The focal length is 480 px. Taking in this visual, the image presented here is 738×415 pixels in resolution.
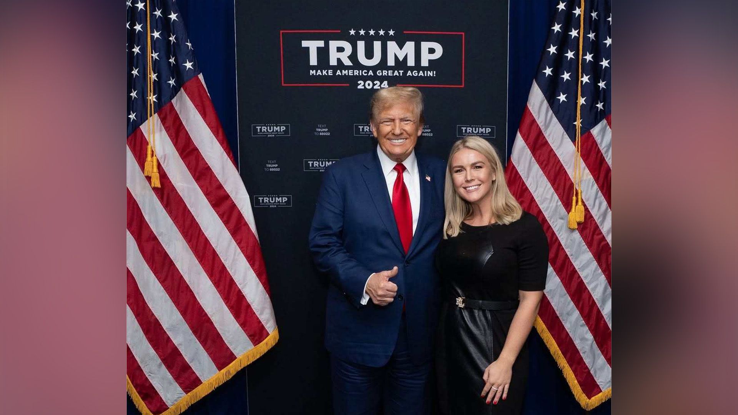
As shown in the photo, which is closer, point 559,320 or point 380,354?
point 380,354

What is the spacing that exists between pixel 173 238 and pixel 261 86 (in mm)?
943

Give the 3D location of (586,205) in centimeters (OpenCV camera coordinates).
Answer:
(115, -1, 252)

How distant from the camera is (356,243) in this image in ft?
6.78

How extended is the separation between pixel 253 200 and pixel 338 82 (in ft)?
2.66

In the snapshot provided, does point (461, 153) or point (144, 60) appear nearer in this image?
point (461, 153)

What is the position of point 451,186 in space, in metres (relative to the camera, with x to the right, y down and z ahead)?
(0.35, -0.09, 1.99)

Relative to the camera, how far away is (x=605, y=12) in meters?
2.48

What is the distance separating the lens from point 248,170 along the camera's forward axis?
2646 mm

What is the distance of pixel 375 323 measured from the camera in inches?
81.2

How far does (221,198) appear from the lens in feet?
8.16

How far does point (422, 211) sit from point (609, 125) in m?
1.22

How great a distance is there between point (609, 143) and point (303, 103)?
1.65 meters

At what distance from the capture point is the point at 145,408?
2.44m

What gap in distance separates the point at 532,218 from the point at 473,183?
10.5 inches

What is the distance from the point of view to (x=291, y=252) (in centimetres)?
268

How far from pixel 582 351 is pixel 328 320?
1.39m

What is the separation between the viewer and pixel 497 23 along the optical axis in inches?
105

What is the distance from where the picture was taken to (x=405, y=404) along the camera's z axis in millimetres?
2131

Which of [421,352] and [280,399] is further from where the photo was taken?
[280,399]

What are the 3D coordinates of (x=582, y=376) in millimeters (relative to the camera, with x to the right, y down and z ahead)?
(1135, 900, 2531)
